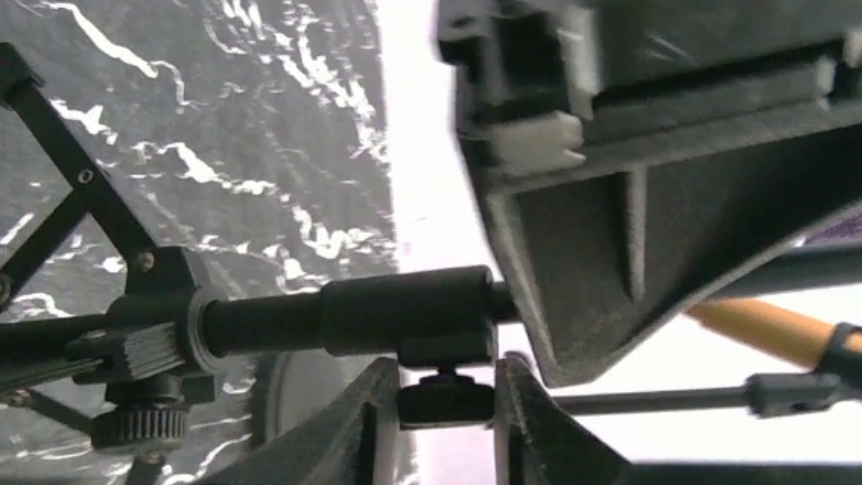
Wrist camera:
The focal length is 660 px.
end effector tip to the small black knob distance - 8 mm.
